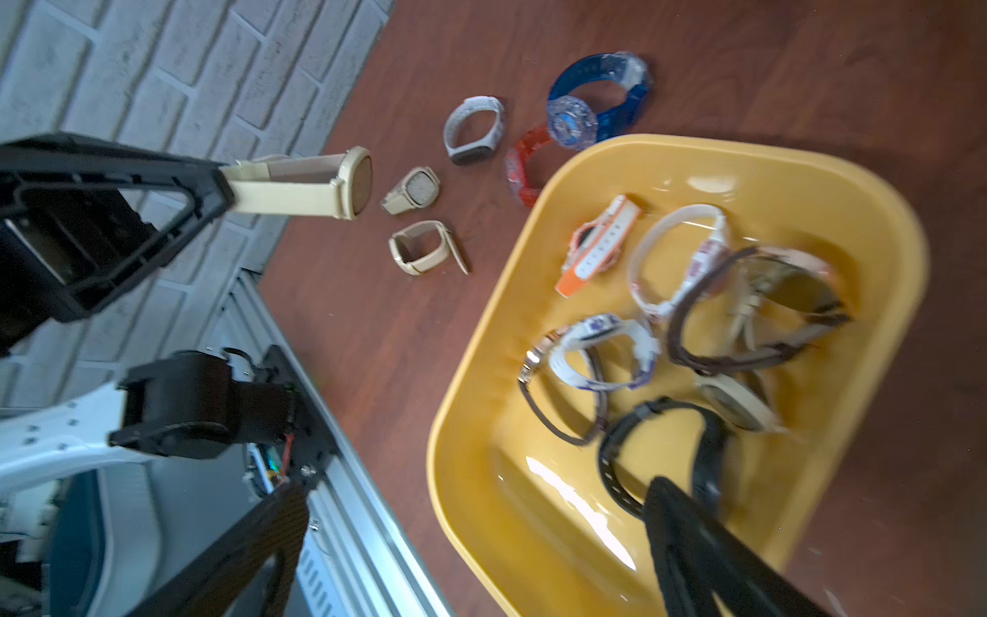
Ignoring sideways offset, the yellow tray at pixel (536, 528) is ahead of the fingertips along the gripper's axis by 0.083m.
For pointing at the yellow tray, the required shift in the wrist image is down.
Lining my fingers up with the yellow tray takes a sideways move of 0.037m right.
